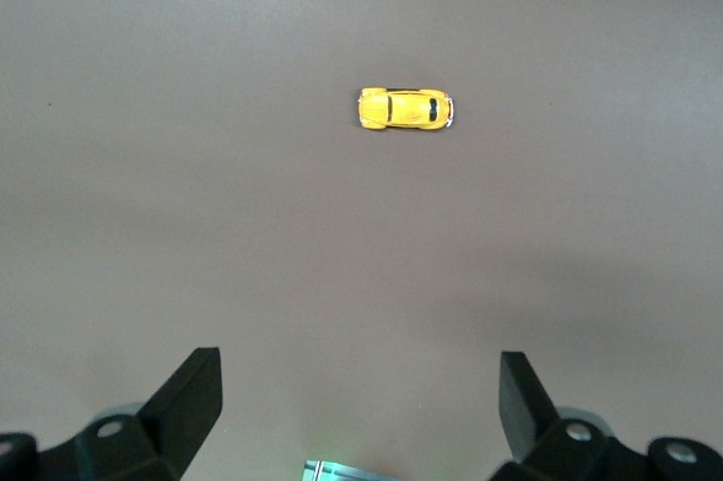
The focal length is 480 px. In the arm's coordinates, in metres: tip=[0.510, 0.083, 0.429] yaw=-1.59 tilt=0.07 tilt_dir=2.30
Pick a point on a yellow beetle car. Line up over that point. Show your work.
Yellow beetle car: at (383, 107)
Spot straight below the gripper: (401, 179)
Gap right in the picture ≈ -0.017 m
Gap up in the picture ≈ 0.090 m
Picture right, in the arm's axes = (cos(yaw), sin(yaw)) = (cos(-1.59), sin(-1.59)) = (-0.019, -1.000)
Picture up, in the arm's axes = (-sin(yaw), cos(yaw)) = (1.000, -0.019)
Move = gap right × picture right + gap up × picture up = -0.017 × (-0.019, -1.000) + 0.090 × (1.000, -0.019) = (0.090, 0.015) m
New position = tip + move = (0.510, 0.083) + (0.090, 0.015) = (0.600, 0.098) m
Distance to move = √(0.090² + 0.015²) = 0.091 m
Lined up before the move (within 0.02 m)? 0.091 ≥ 0.02, so no
